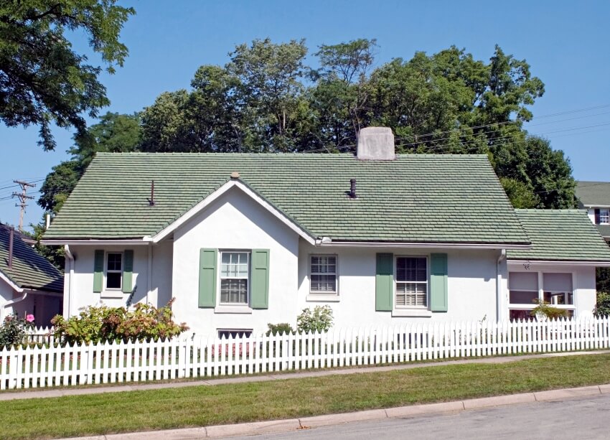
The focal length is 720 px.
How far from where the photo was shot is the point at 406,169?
80.5 ft

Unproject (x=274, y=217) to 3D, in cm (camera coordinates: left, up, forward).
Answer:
(84, 8, 1988)

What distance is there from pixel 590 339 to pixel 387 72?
31.2m

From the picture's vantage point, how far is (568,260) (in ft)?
73.6

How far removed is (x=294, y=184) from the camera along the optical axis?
2358 centimetres

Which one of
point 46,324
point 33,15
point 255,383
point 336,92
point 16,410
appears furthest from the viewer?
point 336,92

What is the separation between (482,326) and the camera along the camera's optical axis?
700 inches

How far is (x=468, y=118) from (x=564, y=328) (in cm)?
3180

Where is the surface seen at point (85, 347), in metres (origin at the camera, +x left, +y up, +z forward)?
(4.34, -2.53, 14.34)

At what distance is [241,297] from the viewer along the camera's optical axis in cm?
2014

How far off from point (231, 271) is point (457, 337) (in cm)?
654

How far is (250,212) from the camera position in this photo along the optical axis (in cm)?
2005

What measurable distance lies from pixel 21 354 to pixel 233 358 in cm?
454

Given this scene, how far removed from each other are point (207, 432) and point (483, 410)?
15.0ft

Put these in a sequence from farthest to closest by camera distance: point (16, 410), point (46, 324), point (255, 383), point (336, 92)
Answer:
point (336, 92) > point (46, 324) > point (255, 383) > point (16, 410)

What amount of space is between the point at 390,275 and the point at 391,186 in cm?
374

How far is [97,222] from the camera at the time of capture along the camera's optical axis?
21.6 meters

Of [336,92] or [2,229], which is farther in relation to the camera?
[336,92]

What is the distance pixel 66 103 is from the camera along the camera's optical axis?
72.1ft

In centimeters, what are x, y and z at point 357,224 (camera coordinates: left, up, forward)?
(-153, -13, 2131)

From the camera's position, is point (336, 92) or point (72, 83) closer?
point (72, 83)

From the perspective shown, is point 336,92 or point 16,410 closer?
point 16,410

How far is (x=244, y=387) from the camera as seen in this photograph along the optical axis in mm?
13672
